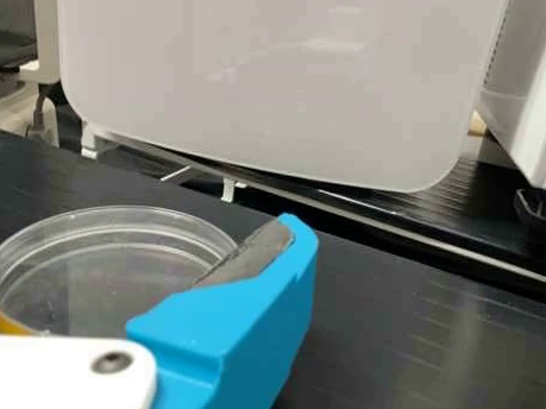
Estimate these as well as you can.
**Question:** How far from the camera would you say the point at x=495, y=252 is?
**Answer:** Approximately 11.8 in.

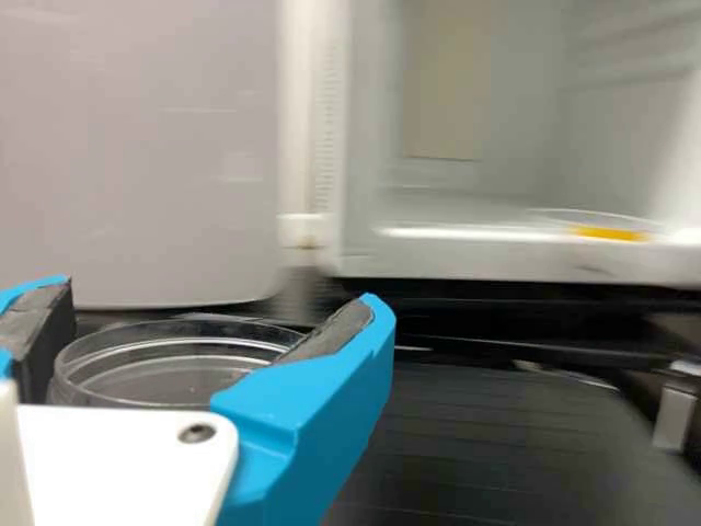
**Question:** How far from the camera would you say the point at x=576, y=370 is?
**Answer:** Approximately 13.9 in.

